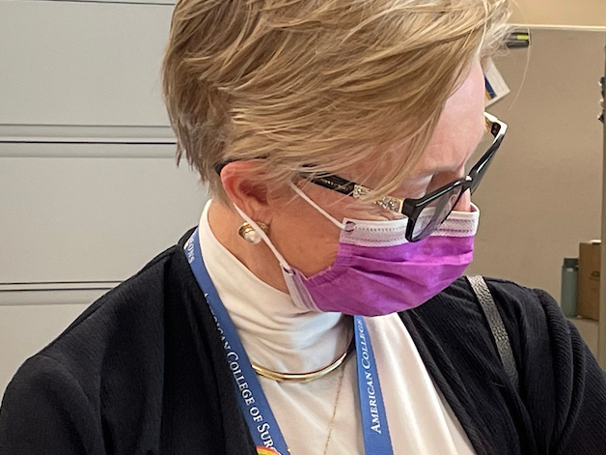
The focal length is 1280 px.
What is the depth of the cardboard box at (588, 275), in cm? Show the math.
Opposite edges: (590, 240), (587, 319)
True span ≈ 32.9 cm
Apparent span = √((590 − 587)² + (319 − 240)²) = 79 px
Distance = focal length × true span / apparent span = 1280 × 32.9 / 79 = 533.1 cm
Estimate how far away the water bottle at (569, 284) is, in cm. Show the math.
Opposite edges: (570, 257), (568, 317)
True span ≈ 25.4 cm
Apparent span = √((570 − 568)² + (317 − 257)²) = 60 px
Distance = focal length × true span / apparent span = 1280 × 25.4 / 60 = 541.9 cm
